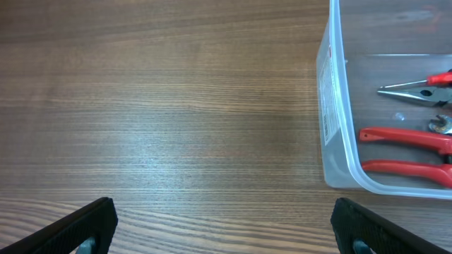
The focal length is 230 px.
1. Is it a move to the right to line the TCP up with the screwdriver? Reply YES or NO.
YES
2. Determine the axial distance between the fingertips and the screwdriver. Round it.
Projected onto the approach axis, the distance from the fingertips to the screwdriver comes to 7 inches.
